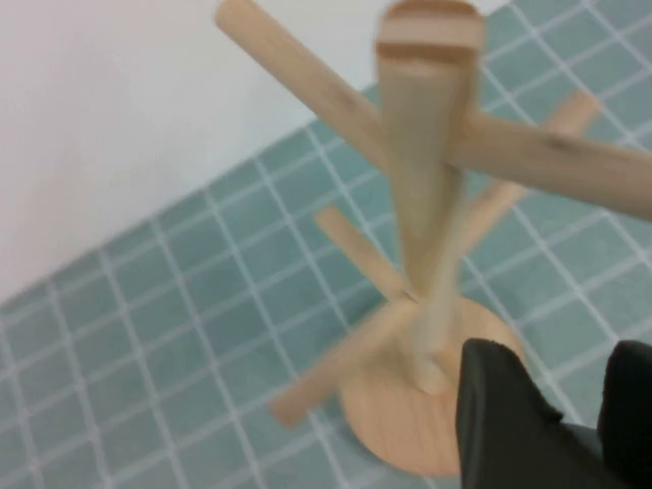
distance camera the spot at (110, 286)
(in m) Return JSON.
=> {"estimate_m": 0.481}
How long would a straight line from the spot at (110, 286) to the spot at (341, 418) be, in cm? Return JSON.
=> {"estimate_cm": 21.1}
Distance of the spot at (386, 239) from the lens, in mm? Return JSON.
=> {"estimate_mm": 446}
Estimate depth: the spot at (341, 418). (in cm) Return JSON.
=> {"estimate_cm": 39.8}
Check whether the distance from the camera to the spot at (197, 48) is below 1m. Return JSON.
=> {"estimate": true}
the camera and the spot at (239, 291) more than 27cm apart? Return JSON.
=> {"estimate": true}
